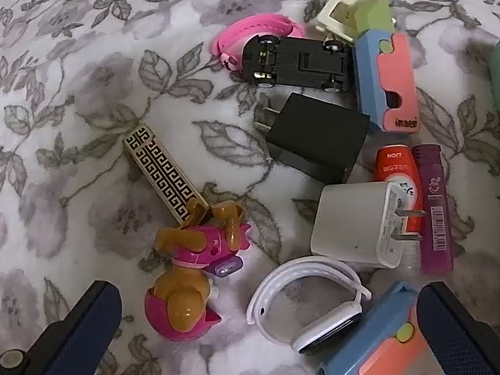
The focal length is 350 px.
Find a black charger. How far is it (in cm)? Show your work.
Position in the image: (317, 138)
Opposite edges: (273, 118), (358, 154)
Size in pixels = √((358 − 273)² + (154 − 118)²) = 92 px
True size ≈ 5.4 cm
Depth = focal length × true size ÷ size in pixels = 350 × 5.4 ÷ 92 = 20.5 cm
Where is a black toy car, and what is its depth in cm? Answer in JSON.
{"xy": [273, 60], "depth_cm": 22.1}
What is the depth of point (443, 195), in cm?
19.4
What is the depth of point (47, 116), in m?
0.26
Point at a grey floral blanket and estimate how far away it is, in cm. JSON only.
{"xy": [6, 197], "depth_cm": 23.3}
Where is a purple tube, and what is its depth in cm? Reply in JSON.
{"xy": [438, 233], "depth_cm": 18.6}
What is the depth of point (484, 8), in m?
0.26
